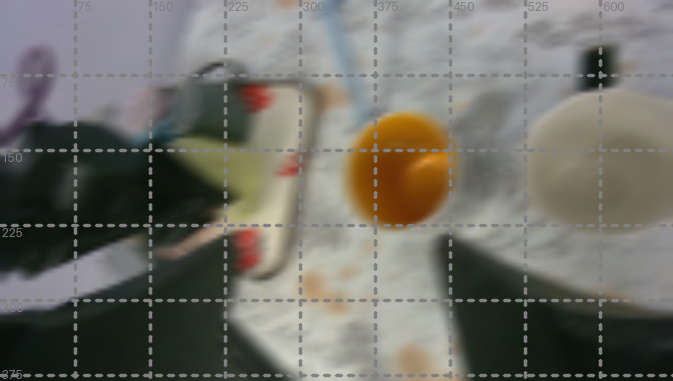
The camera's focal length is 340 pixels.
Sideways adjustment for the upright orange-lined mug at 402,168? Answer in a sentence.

Seen from the wrist camera, the upright orange-lined mug at 402,168 is offset from the fingertips by 62 mm to the right.

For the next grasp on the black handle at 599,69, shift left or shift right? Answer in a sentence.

Horizontally, the black handle at 599,69 is offset from the gripper to the right.

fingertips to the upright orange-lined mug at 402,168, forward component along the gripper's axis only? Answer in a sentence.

For the fingertips to be even with the upright orange-lined mug at 402,168, the arm must advance 153 mm.

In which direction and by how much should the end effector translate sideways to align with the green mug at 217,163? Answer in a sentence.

Measured left/right from the fingertips, the green mug at 217,163 sits 154 mm to the left.

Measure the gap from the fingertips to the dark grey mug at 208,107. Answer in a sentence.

The gap between the jaw tips and the dark grey mug at 208,107 is about 369 mm.

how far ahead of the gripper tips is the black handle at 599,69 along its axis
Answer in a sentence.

Measured along the approach axis, the fingertips are short of the black handle at 599,69 by 103 mm.

